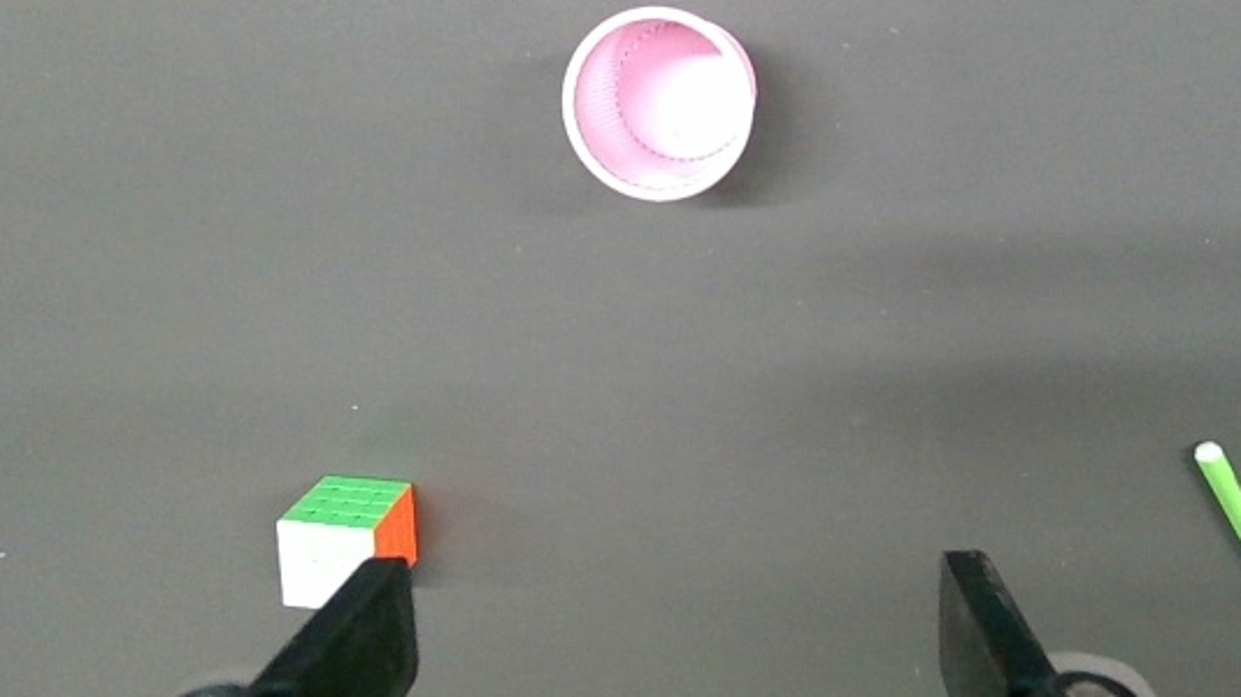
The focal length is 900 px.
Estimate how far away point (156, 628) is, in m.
0.647
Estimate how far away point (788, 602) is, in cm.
59.8
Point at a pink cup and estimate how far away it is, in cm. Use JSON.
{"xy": [663, 108], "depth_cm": 51.6}
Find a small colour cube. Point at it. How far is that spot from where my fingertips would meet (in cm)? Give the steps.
Where the fingertips would meet: at (680, 613), depth ≈ 16.4 cm
Small colour cube: at (347, 537), depth ≈ 54.5 cm
Forward = object depth − fingertip depth = 54.5 − 16.4 = 38.1 cm
Right of the fingertips ≈ -22.7 cm
Down from the fingertips ≈ 9.9 cm
Straight-line distance = √(forward² + right² + down²) = √(38.1² + (-22.7)² + 9.9²) = 45.4 cm
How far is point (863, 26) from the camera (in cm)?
50.0
